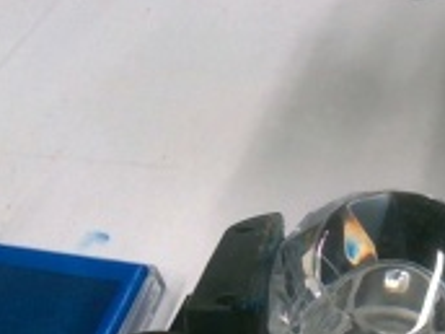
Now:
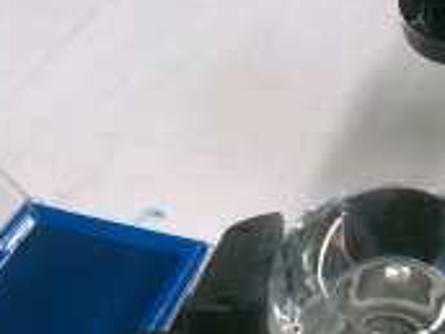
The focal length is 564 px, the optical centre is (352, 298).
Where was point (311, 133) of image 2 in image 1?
[261, 133]
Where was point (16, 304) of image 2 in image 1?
out of view
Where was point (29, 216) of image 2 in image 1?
out of view
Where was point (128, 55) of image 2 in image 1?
[69, 71]
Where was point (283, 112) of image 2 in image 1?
[230, 114]
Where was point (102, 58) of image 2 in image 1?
[42, 77]
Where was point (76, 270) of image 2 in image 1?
[13, 307]
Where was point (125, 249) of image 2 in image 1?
[64, 279]
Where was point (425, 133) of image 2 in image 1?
[381, 121]
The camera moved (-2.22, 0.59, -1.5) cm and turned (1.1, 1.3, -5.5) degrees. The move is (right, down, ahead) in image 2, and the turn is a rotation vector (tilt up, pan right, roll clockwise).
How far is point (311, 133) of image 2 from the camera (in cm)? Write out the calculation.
Same point in image 1: (261, 133)
Lens distortion: small
Corrected for the turn = (261, 133) rotated by (-1.1, -1.3, 5.5) degrees = (264, 136)
Disparity in x = 264 - 311 = -47 px
Pixels from centre = 264 - 352 = -88 px
Depth = (focal length * move right - pixels from centre * move ahead) / disparity = (564 * (-2.22) - (-88) * (-1.5)) / (-47) = (-1252.08 - 132) / (-47) = -1384.08 / (-47) = 29.4 cm
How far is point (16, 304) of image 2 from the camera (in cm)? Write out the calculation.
Same point in image 1: out of view, so can't triangulate
Depth by eye ≈ 21.0 cm
